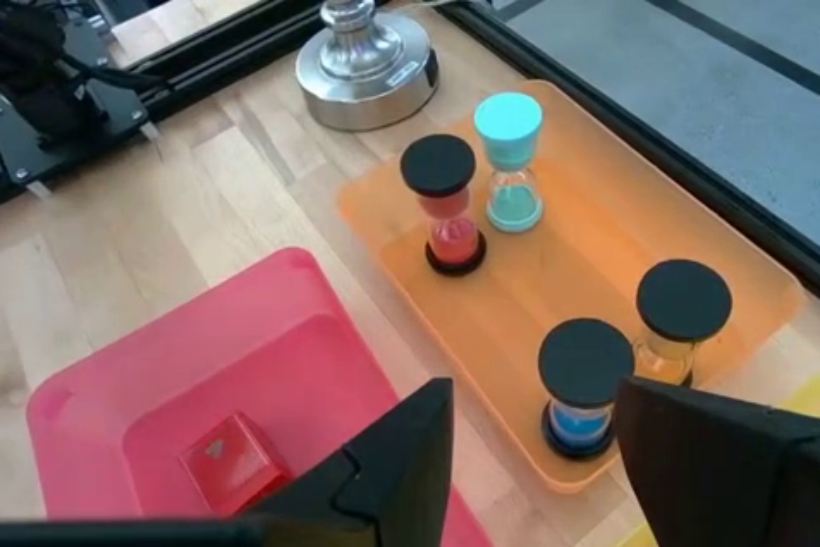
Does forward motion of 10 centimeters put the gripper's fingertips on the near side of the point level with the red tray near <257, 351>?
yes
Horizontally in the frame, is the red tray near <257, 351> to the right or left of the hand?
left
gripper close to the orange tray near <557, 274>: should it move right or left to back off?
left
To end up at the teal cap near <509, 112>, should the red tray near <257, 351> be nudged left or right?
right
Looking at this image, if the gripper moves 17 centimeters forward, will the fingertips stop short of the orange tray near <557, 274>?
yes
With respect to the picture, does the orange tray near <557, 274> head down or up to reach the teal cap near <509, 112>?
up
